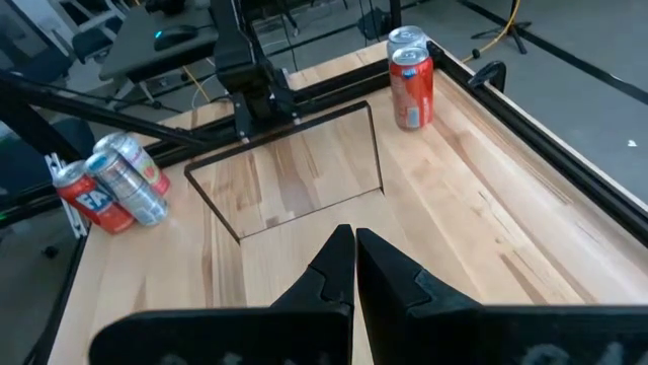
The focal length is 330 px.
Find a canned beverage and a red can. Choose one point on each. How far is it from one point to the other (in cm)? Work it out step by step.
Canned beverage: at (108, 166), depth ~ 46.5 cm
Red can: at (410, 67), depth ~ 48.1 cm
Difference across the image ~ 45.9 cm
Depth difference = 48.1 - 46.5 = 1.6 cm
Straight-line distance = sqrt(difference across the image**2 + depth difference**2) = sqrt(45.9**2 + 1.6**2) = 45.9 cm
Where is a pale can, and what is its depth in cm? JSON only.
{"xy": [117, 141], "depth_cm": 52.2}
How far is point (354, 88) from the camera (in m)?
0.665
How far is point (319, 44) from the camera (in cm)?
277.0
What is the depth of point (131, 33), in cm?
107.4
